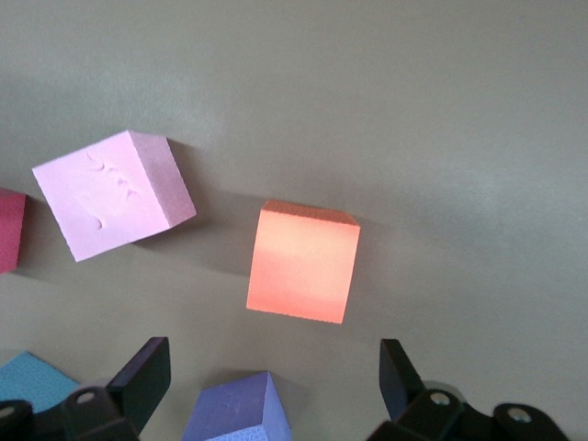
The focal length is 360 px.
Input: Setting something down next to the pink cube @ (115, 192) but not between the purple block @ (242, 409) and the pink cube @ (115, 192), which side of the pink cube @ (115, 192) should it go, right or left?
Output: left
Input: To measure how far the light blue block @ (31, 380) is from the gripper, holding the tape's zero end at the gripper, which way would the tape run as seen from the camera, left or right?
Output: left
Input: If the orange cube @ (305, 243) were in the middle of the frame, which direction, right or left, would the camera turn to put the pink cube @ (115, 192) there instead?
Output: left
